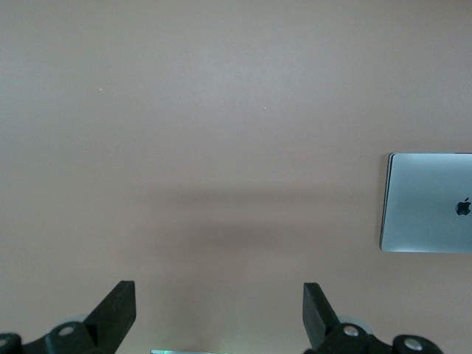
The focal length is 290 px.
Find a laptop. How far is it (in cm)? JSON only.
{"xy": [428, 189], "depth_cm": 57.4}
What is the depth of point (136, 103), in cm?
56.5
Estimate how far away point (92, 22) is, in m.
0.54
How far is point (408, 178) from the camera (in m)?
0.57
